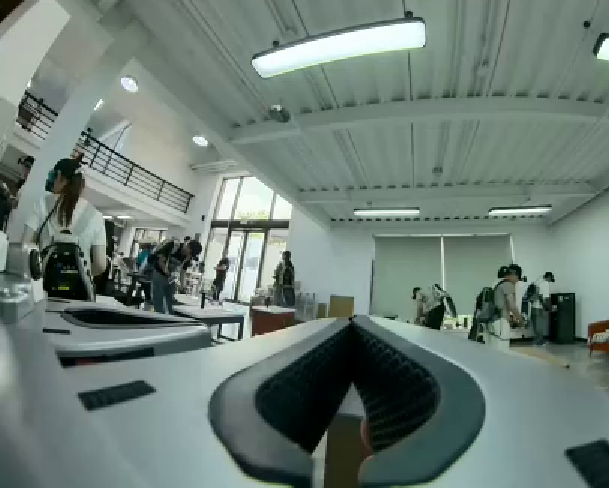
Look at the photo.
Input: nearer the camera? the spot at pixel (465, 125) or the spot at pixel (422, 194)
Output: Pretty sure it's the spot at pixel (465, 125).
Input: How far off is the spot at pixel (533, 144) from whoever took this picture?
Output: That's 1.73 m.
Input: Distance, the spot at pixel (533, 144) to the spot at pixel (468, 63)?
Output: Just about 1.65 m.
Input: What is the direct line distance between the spot at pixel (465, 125) and the spot at pixel (375, 176)?
Output: Roughly 1.69 m in a straight line.
